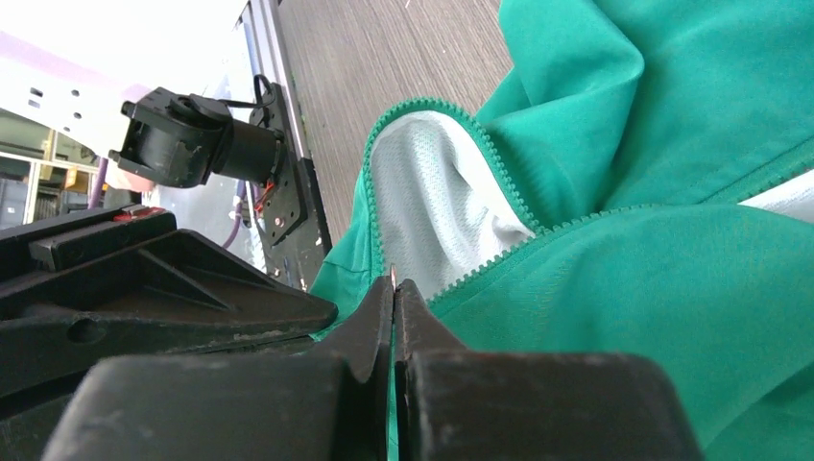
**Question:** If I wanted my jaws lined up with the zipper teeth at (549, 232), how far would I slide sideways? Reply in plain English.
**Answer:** Around 59 millimeters to the right.

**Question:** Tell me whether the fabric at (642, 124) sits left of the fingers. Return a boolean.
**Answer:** false

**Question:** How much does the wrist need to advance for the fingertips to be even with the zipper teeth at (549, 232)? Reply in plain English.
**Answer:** About 20 millimeters along the axis.

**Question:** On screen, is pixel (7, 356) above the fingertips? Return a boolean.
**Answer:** False.

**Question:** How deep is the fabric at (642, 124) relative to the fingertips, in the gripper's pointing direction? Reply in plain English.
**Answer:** Roughly 60 millimeters.

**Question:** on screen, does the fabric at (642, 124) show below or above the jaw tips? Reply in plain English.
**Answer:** The fabric at (642, 124) appears above the jaw tips in the photo.

